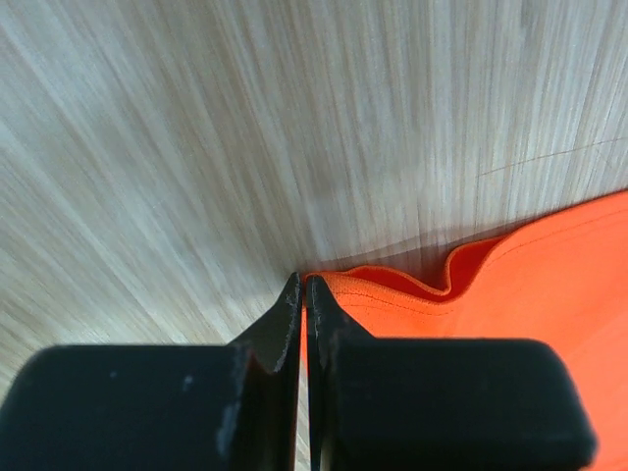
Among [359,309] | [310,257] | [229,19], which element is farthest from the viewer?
[359,309]

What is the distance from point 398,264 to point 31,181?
12.7 centimetres

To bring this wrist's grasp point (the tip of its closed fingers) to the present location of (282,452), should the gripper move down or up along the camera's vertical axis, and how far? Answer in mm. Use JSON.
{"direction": "down", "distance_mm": 20}

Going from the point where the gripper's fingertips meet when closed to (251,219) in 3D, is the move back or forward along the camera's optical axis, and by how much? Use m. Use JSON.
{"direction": "back", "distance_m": 0.021}

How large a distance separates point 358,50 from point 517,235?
106 millimetres

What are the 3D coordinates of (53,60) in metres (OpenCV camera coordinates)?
(-0.061, -0.041, 0.088)

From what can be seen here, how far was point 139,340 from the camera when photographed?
150 mm

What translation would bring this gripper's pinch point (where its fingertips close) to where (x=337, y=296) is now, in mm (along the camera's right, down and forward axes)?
(12, 5, 5)

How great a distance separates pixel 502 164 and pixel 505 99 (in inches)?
0.99

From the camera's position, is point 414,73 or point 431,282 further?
point 431,282

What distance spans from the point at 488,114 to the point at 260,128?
0.243 feet

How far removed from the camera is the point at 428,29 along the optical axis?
0.341 feet

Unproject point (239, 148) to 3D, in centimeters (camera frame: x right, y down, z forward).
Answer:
(-2.2, -2.6, 11.2)

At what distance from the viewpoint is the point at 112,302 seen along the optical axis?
0.445 feet

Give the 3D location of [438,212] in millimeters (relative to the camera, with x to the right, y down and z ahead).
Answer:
(47, -10, 146)

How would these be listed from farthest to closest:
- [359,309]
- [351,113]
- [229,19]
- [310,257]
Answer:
[359,309], [310,257], [351,113], [229,19]

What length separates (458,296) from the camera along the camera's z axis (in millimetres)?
169

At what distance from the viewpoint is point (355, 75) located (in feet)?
0.351

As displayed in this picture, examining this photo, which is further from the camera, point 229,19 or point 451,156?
point 451,156

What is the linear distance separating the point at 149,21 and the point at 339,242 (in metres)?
0.090

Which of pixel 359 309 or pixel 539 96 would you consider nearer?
pixel 539 96

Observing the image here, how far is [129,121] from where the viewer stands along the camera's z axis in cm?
10.0

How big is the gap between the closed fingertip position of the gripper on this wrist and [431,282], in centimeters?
6.0

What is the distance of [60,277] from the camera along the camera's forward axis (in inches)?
4.89

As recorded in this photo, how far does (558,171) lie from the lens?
0.148 metres

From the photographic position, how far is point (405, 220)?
145mm

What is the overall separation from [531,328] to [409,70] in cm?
17.0
